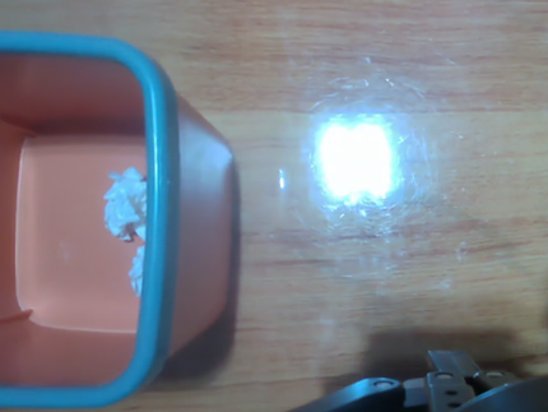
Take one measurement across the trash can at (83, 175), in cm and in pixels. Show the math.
Actual size: about 15.6 cm
Opposite edges: (83, 36), (83, 406)
Size in pixels = 406 - 36 = 370 px
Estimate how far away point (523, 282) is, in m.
0.381
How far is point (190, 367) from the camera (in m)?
0.392
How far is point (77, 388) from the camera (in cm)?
24.9
